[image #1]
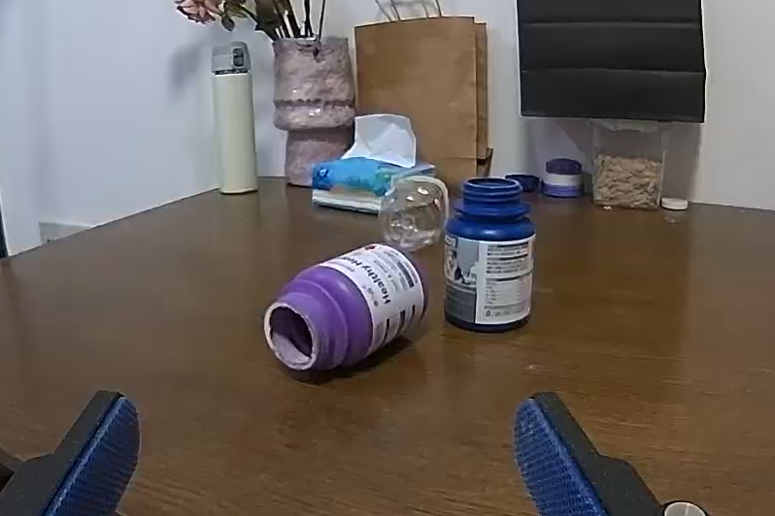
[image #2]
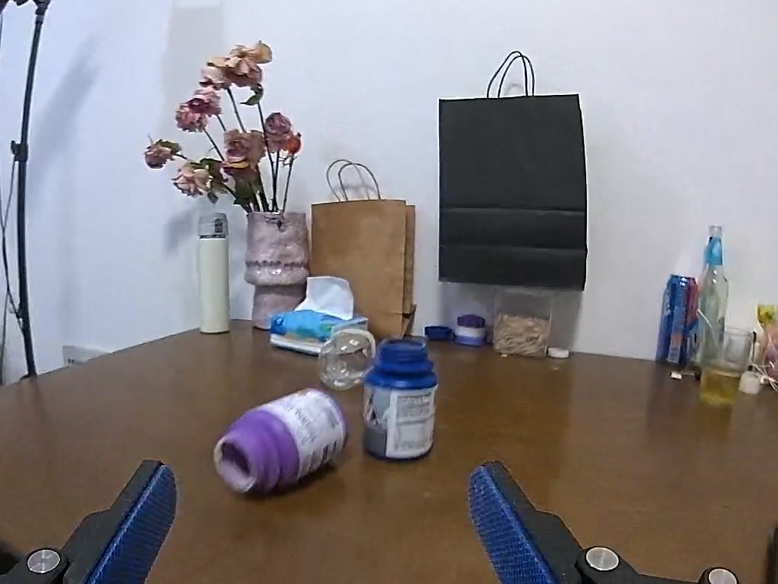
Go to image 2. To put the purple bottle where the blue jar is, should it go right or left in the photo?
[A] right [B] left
[A] right
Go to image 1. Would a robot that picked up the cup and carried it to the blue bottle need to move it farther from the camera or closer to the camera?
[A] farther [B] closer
[B] closer
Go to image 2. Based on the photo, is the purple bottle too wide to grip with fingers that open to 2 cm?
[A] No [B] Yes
[B] Yes
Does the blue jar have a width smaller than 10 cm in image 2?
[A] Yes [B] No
[A] Yes
